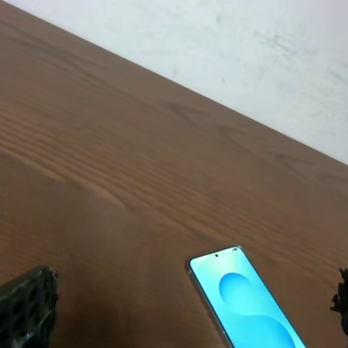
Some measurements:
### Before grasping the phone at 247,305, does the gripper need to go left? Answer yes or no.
No

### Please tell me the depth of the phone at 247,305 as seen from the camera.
11.0 in

